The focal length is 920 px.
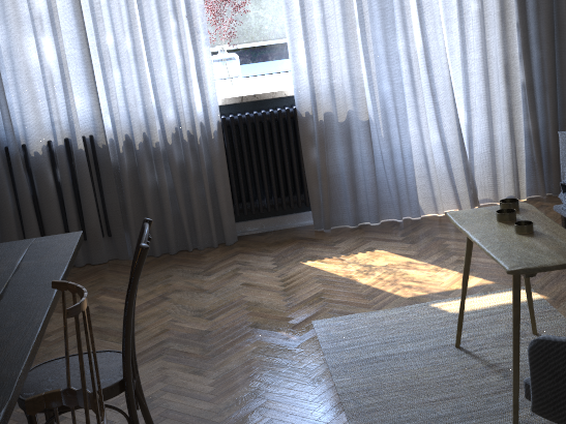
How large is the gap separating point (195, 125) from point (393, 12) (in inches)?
50.4

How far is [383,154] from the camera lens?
5.32m

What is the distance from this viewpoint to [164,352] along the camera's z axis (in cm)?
394

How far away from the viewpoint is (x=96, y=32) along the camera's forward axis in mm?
5019

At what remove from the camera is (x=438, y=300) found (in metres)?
4.07

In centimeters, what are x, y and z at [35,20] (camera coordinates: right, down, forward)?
(-132, -103, 502)

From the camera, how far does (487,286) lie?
4.16 m

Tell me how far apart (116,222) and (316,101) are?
133 cm

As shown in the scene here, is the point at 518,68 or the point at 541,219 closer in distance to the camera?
the point at 541,219

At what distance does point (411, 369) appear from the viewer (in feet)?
11.2

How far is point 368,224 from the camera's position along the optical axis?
5421mm

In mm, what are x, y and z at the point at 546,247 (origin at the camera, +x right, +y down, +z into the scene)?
(845, 114, 2893)

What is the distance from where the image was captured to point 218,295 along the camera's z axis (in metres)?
4.56

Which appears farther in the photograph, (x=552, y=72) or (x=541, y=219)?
(x=552, y=72)

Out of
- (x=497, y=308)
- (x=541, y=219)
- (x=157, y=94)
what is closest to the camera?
(x=541, y=219)

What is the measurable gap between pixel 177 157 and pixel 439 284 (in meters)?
1.78

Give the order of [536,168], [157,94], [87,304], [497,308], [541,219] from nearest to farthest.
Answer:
[87,304], [541,219], [497,308], [157,94], [536,168]

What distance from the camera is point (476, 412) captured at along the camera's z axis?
3.03 metres

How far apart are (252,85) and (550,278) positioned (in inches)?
89.6

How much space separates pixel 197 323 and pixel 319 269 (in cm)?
80

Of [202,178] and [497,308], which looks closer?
[497,308]

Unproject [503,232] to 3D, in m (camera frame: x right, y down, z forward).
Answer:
(0.76, 0.07, 3.11)

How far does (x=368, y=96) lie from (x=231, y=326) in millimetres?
1806
